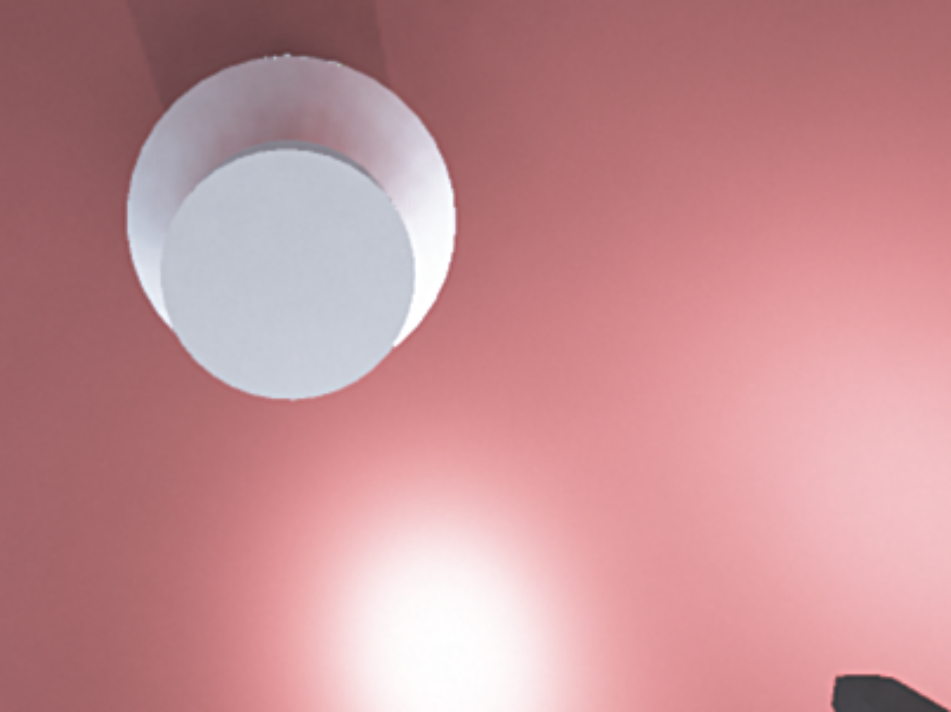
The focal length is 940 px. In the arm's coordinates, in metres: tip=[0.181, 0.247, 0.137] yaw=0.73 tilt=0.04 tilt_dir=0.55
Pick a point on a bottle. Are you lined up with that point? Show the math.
Bottle: pixel (291, 225)
Going straight down, the gripper lands at: (324, 312)
Error right in the picture ≈ -0.005 m
Error up in the picture ≈ 0.042 m
Picture right, in the arm's axes = (cos(yaw), sin(yaw)) = (cos(0.73), sin(0.73)) = (0.745, 0.667)
Picture up, in the arm's axes = (-sin(yaw), cos(yaw)) = (-0.667, 0.745)
Move = error right * picture right + error up * picture up = -0.005 * (0.745, 0.667) + 0.042 * (-0.667, 0.745) = (-0.032, 0.028) m
Goal = tip + move = (0.181, 0.247) + (-0.032, 0.028) = (0.149, 0.275) m
Length of the move = sqrt((-0.032)^2 + 0.028^2) = 0.043 m
Lined up (within 0.02 m)? 0.043 >= 0.02, so no
